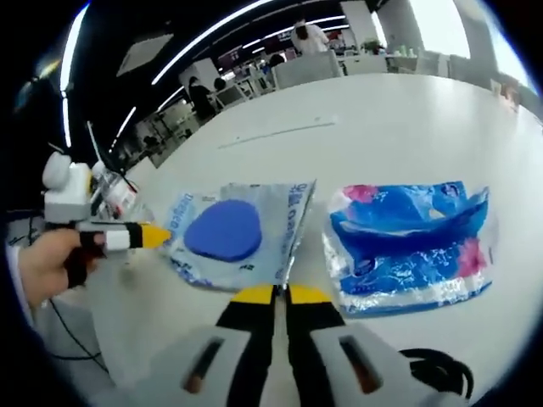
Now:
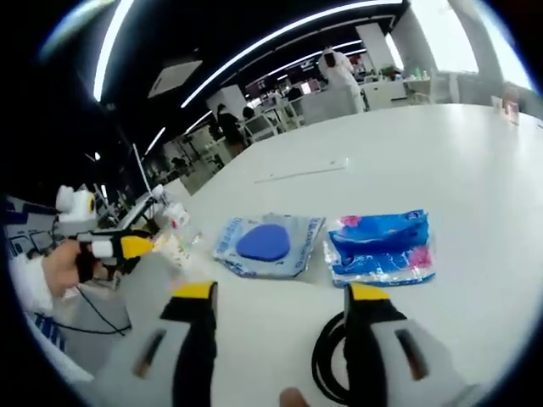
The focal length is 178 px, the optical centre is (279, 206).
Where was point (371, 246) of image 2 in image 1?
[407, 241]
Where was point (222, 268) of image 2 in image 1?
[168, 270]
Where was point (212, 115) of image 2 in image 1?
[184, 90]
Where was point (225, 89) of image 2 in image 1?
[197, 63]
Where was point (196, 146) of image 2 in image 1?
[168, 123]
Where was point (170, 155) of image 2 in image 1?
[141, 135]
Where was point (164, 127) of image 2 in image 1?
[134, 107]
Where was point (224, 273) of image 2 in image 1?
[170, 278]
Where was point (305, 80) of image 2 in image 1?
[281, 51]
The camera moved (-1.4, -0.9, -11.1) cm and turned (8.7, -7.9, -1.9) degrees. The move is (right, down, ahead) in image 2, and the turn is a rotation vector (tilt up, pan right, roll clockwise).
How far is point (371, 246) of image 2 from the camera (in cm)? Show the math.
Match in image 1: (407, 241)
Lens distortion: too large to triangulate
Depth ≈ 18.7 cm
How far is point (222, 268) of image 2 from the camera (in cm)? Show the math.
Match in image 1: (168, 270)
Lens distortion: too large to triangulate
Depth ≈ 30.7 cm
